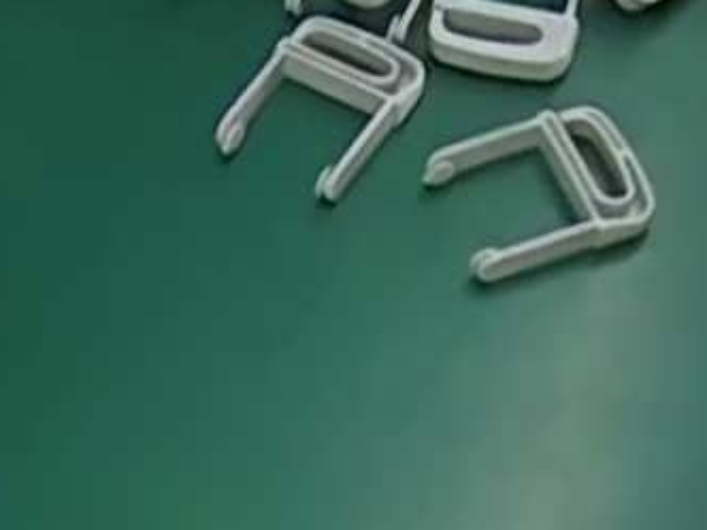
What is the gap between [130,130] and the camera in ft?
1.30

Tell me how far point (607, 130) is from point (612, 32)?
40 millimetres

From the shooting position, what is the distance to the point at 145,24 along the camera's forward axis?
0.42 m

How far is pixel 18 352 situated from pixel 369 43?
0.416ft

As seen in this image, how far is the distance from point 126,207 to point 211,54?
0.06 m

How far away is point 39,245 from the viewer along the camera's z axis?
36.9 cm

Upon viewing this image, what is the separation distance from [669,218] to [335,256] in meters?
0.09

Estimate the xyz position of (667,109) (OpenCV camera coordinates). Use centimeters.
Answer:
(8.2, -4.1, 38.7)

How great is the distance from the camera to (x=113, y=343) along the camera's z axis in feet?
1.12

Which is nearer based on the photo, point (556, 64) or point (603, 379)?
point (603, 379)

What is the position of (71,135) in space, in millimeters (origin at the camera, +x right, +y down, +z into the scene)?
(-76, -35, 396)

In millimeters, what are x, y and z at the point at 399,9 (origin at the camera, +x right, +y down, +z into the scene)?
(13, -70, 404)

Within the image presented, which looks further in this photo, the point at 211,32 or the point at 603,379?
the point at 211,32

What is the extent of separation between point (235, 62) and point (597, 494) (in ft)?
0.51

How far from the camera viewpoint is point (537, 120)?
0.38 m

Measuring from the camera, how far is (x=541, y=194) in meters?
0.38

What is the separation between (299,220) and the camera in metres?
0.37

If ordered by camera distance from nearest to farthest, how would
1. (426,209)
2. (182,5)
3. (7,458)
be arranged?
(7,458), (426,209), (182,5)

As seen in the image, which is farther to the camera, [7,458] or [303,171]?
[303,171]

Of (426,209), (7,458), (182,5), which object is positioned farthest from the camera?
(182,5)

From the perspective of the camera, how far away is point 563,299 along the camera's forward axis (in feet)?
1.19

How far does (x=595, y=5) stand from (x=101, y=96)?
0.455 ft

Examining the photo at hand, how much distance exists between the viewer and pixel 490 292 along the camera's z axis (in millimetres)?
362
